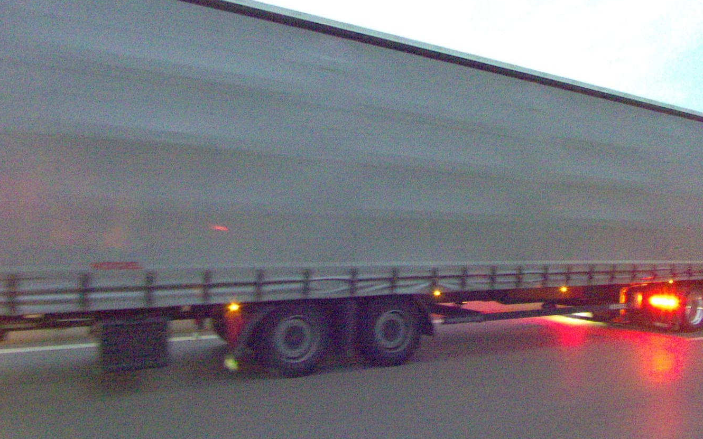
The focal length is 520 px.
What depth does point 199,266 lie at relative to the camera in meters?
5.34

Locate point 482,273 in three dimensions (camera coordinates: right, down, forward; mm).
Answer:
(1816, 718, 7063)

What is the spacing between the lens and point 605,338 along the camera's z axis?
8.77 metres

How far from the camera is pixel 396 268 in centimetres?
644

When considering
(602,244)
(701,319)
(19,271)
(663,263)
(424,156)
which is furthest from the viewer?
(701,319)

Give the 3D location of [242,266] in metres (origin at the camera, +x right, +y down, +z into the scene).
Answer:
(-1.14, 0.48, 5.53)

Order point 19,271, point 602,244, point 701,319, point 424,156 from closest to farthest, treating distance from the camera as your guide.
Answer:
point 19,271 → point 424,156 → point 602,244 → point 701,319

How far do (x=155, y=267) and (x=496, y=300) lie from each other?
5.12 metres

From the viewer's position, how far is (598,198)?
8.28 meters

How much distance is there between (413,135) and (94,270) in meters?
3.89

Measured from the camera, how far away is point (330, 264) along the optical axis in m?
6.00

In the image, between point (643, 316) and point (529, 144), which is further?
point (643, 316)

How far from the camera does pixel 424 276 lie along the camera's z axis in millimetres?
6633

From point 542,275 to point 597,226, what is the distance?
142 centimetres

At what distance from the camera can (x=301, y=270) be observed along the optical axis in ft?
19.2

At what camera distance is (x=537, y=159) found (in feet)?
25.1

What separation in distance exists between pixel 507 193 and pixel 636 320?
3.64 m

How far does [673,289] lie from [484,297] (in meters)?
4.75

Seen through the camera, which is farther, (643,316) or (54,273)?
(643,316)

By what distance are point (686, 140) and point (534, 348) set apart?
16.7 feet

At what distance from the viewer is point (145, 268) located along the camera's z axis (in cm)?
512

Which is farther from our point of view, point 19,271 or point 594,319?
point 594,319

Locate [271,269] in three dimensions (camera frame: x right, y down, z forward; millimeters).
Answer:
(-854, 526, 5681)
